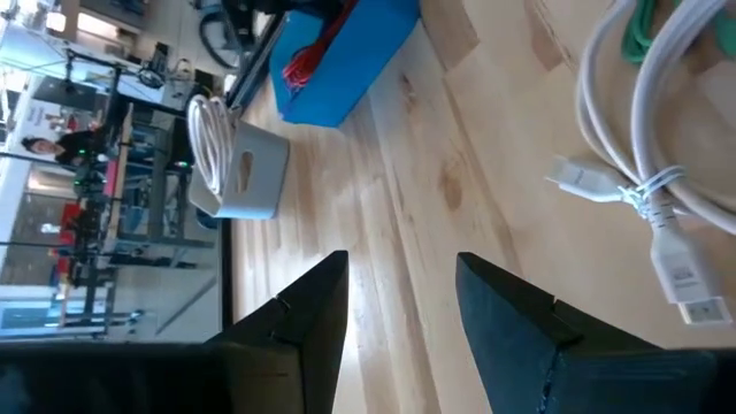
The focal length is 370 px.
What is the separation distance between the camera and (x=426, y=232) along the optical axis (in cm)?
31.7

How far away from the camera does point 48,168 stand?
3.682m

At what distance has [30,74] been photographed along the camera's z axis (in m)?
3.606

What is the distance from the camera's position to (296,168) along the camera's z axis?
1.739 ft

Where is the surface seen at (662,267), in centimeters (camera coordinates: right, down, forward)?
(13.5, 2.6, 17.1)

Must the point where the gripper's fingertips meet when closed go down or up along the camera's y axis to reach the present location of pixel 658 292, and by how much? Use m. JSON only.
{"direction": "down", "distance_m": 0.023}

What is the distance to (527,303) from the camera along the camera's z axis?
0.073 metres

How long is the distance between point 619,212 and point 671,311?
55 millimetres

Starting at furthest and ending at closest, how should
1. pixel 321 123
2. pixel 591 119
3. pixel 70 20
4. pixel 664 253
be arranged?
pixel 70 20
pixel 321 123
pixel 591 119
pixel 664 253

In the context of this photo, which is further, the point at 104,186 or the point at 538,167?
the point at 104,186

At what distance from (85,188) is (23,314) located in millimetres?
1318

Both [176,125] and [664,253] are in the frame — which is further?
[176,125]

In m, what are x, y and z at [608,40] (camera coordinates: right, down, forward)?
(0.144, -0.103, 0.223)

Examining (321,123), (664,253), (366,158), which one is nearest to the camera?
(664,253)

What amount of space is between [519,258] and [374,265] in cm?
15.2

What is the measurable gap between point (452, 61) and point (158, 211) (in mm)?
3791

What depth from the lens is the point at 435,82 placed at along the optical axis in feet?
1.104

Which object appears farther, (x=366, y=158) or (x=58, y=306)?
(x=58, y=306)

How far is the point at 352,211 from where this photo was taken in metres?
0.406

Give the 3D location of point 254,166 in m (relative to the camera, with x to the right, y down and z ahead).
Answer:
(-0.157, -0.060, 0.504)

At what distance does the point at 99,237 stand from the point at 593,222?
4.021m

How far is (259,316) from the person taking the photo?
68 millimetres

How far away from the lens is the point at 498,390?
79 mm

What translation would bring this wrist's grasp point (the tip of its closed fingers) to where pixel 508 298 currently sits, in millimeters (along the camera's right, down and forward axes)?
(18, -1, -35)

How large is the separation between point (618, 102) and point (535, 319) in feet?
0.664

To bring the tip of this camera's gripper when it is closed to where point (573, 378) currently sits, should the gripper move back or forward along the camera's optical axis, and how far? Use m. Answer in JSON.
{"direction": "back", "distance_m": 0.055}

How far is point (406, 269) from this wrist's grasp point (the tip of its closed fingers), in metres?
0.223
